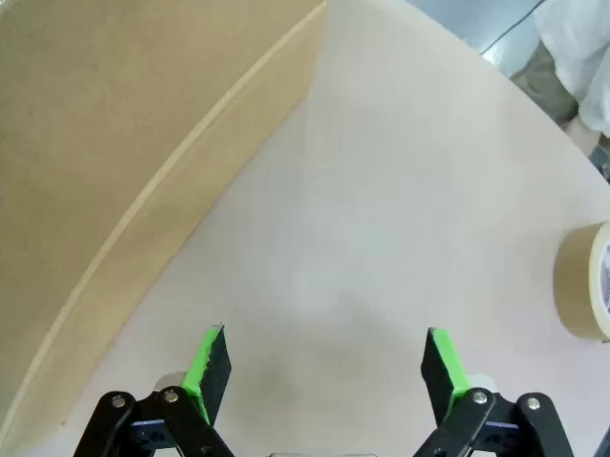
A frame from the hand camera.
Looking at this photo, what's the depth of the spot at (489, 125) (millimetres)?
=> 297 millimetres
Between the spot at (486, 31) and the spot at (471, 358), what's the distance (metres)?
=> 1.819 metres
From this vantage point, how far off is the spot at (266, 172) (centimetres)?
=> 26.7 centimetres
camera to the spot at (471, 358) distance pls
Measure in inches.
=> 10.2 inches
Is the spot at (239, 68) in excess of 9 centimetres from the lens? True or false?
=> true
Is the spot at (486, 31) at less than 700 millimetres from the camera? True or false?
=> false
